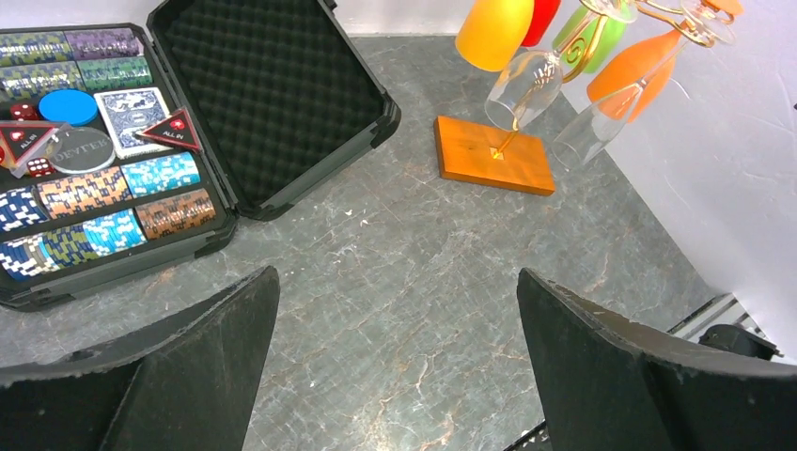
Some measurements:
<question>How far must I translate sideways so my jaws align with the black case at <256, 60>? Round it. Use a full sentence.</question>
<answer>In the left-right direction, the black case at <256, 60> is displaced from the claw by 18 cm to the left.</answer>
<question>How far forward until the jaws are level with the black case at <256, 60>? Round it. Use a full sentence.</question>
<answer>The forward offset of the black case at <256, 60> from the gripper's fingertips along the tool axis is 39 cm.</answer>
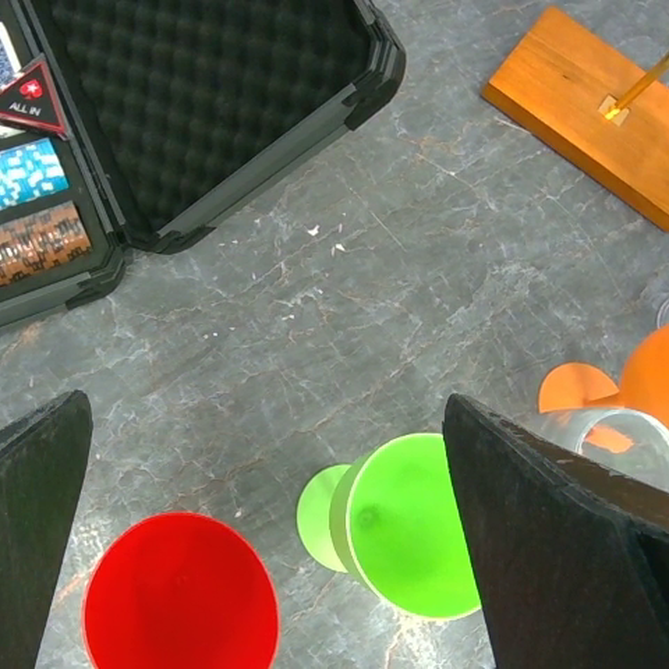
<question>How far must I translate sideways so my jaws align with the case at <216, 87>? Round it. Use a full sentence.</question>
<answer>In the left-right direction, the case is displaced from the claw by 4 cm to the left.</answer>
<question>How far forward until the jaws are level with the case? Round it. Use a full sentence.</question>
<answer>The forward offset of the case from the gripper's fingertips along the tool axis is 30 cm.</answer>
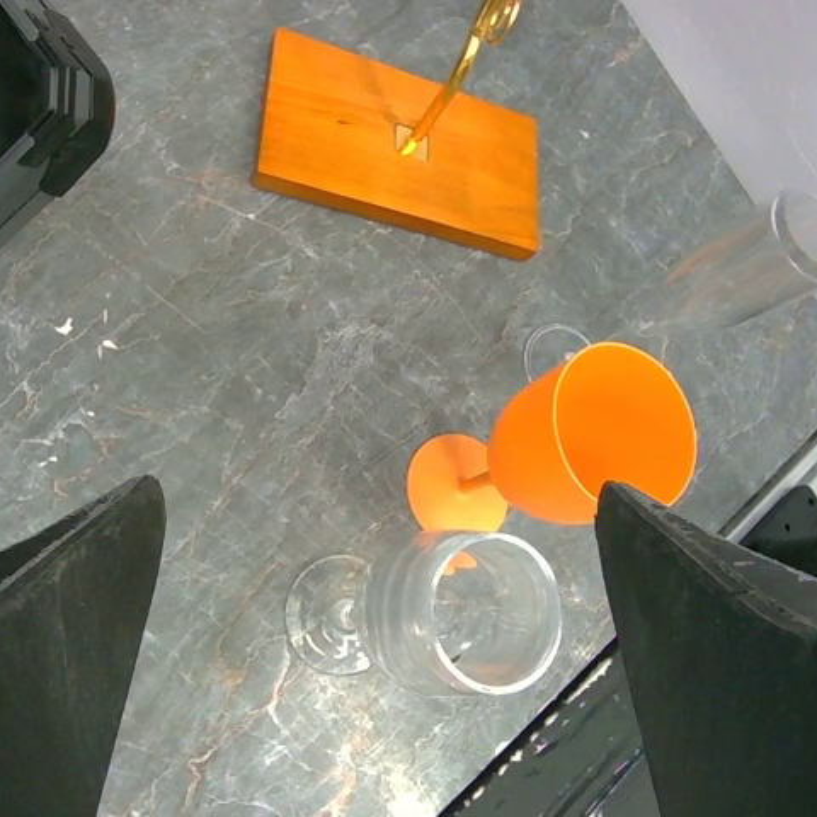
<question>How far must I translate sideways so my jaws align with the orange goblet? Round it. Use a full sentence.</question>
<answer>In the left-right direction, the orange goblet is displaced from the claw by 11 cm to the right.</answer>
<question>How far forward until the jaws are level with the orange goblet? Round it. Use a full sentence.</question>
<answer>The forward offset of the orange goblet from the gripper's fingertips along the tool axis is 16 cm.</answer>
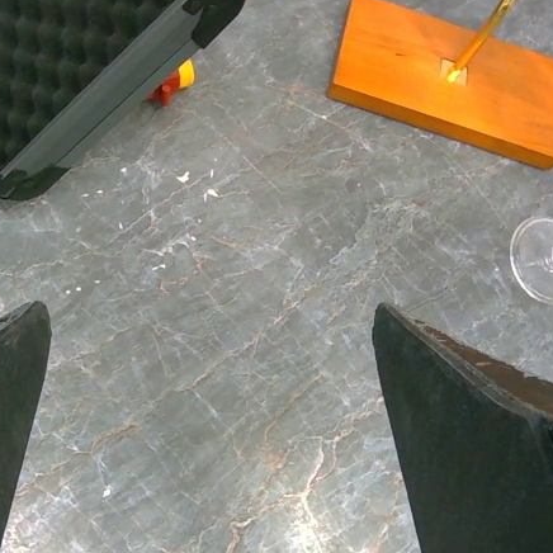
<question>How far must I translate sideways so my jaws align with the black case at <46, 29>? Round it. Use a full sentence.</question>
<answer>In the left-right direction, the black case at <46, 29> is displaced from the claw by 11 cm to the left.</answer>
<question>How far forward until the jaws are level with the black case at <46, 29>? Round it. Use a full sentence.</question>
<answer>The forward offset of the black case at <46, 29> from the gripper's fingertips along the tool axis is 24 cm.</answer>
